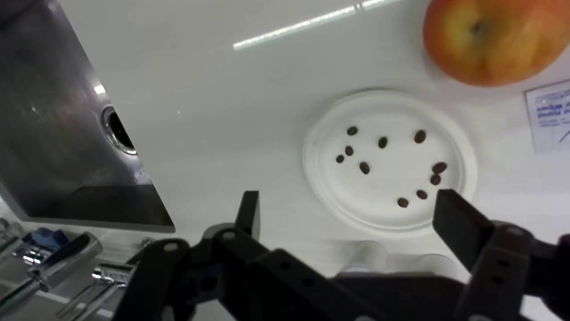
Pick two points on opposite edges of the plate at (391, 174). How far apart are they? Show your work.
True size ≈ 14.5 cm
Edge pixels: (330, 212), (445, 114)
Size in pixels = √((445 − 330)² + (212 − 114)²) = 151 px
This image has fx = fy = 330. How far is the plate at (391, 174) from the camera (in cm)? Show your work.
Depth = focal length × true size ÷ size in pixels = 330 × 14.5 ÷ 151 = 31.7 cm
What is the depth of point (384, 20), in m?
0.25
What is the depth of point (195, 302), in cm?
11.3
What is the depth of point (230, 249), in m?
0.11
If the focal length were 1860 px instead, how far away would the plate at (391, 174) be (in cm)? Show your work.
Depth = focal length × true size ÷ size in pixels = 1860 × 14.5 ÷ 151 = 178.6 cm
